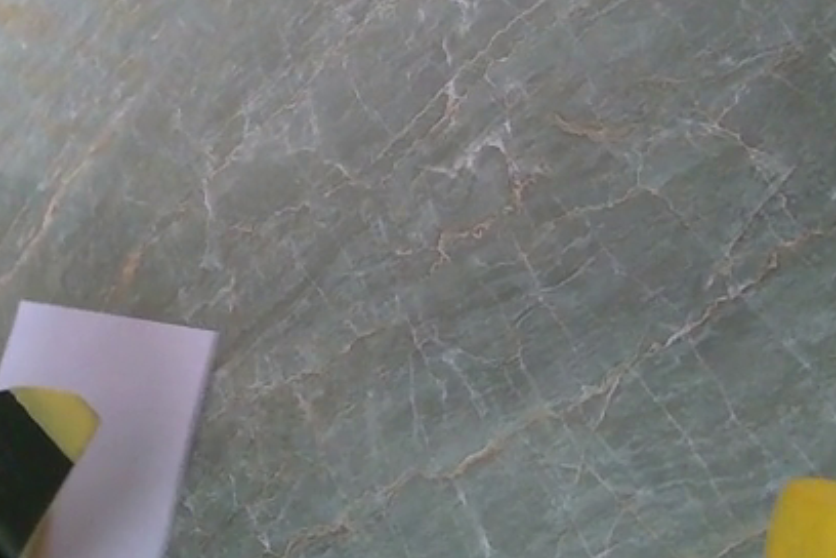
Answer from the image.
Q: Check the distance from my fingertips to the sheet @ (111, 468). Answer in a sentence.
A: The distance from the fingertips to the sheet @ (111, 468) is 29.2 cm.
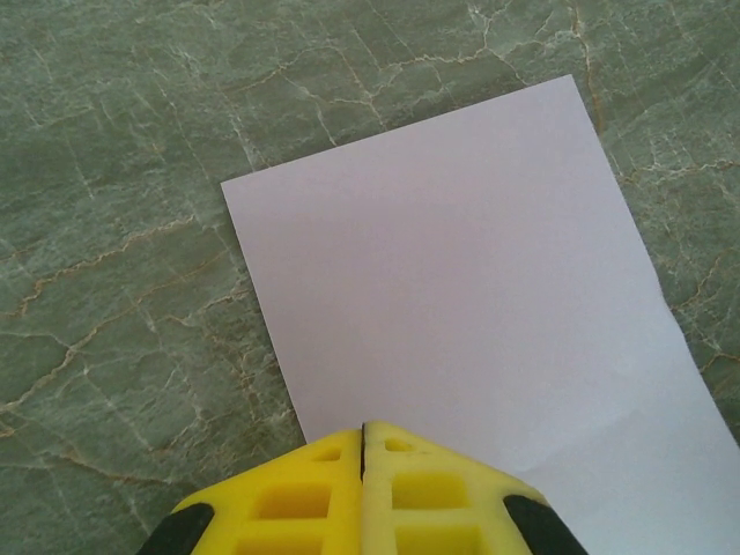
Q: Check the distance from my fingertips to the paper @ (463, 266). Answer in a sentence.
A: The distance from the fingertips to the paper @ (463, 266) is 5.4 cm.
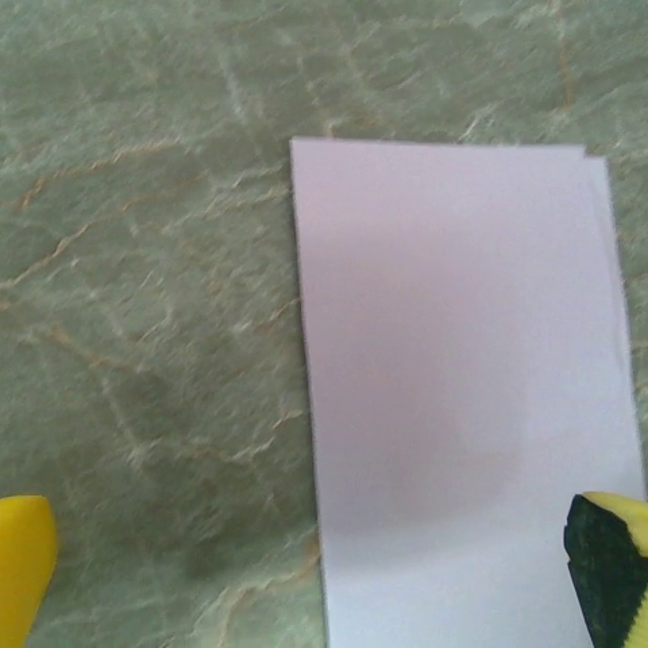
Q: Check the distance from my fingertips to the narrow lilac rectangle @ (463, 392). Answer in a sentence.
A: The distance from the fingertips to the narrow lilac rectangle @ (463, 392) is 7.1 cm.
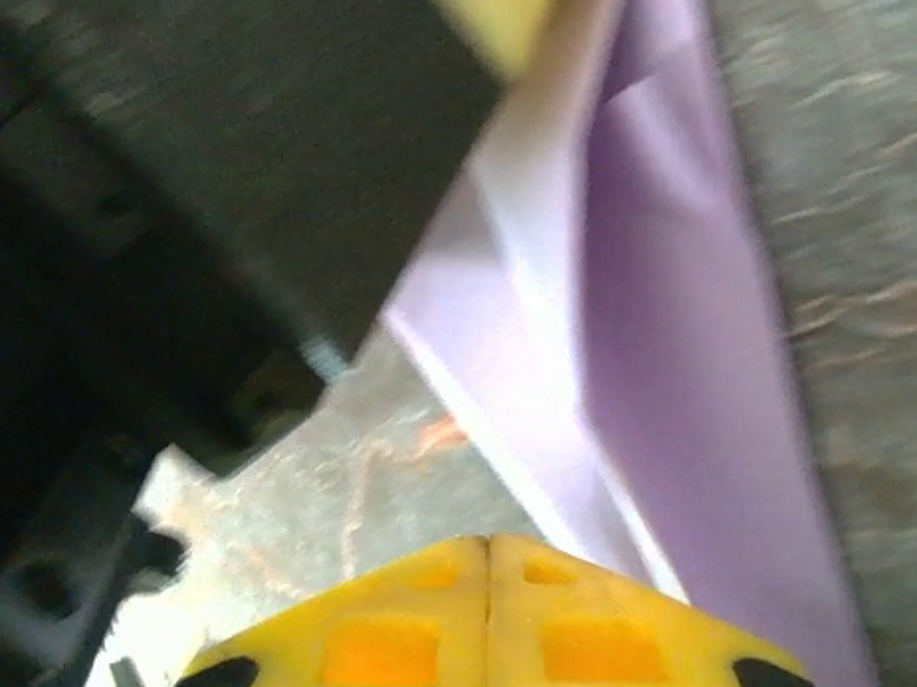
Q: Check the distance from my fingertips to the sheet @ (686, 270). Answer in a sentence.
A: The distance from the fingertips to the sheet @ (686, 270) is 4.3 cm.
